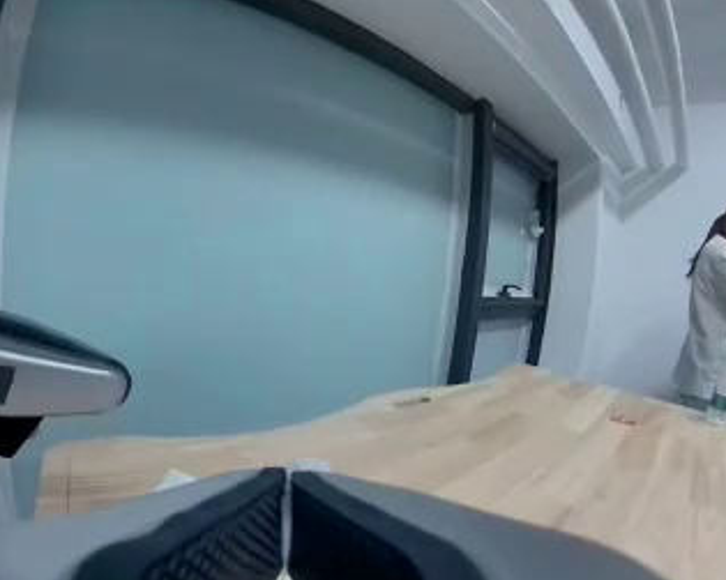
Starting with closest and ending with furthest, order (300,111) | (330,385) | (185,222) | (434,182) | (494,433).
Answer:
(494,433)
(185,222)
(300,111)
(330,385)
(434,182)

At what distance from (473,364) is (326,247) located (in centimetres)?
95.1

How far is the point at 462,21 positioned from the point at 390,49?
0.234 meters

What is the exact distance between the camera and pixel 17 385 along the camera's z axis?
9.9 centimetres

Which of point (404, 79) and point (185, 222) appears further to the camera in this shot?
point (404, 79)

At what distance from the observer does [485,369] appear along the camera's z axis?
1655mm

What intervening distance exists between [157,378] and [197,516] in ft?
2.627

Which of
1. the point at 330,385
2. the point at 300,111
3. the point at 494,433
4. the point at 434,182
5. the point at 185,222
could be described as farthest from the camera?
the point at 434,182

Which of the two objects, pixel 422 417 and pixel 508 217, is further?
pixel 508 217

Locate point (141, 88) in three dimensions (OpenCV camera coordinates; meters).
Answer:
(-0.465, -0.458, 0.606)

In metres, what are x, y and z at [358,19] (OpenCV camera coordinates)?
(0.021, -0.777, 0.874)

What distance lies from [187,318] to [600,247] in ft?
6.347

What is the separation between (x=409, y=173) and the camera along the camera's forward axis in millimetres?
1170

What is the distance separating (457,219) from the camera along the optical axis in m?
1.357

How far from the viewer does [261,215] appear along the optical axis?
0.841 metres

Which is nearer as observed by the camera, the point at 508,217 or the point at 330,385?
the point at 330,385

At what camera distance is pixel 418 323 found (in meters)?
1.298

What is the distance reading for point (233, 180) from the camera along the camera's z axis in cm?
78.0

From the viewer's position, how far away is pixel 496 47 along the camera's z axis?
0.958m

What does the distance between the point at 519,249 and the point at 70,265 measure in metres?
1.847

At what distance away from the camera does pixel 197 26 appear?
0.661 metres

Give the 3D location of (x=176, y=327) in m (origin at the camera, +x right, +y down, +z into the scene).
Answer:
(-0.432, 0.089, 0.730)

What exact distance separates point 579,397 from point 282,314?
32.15 inches
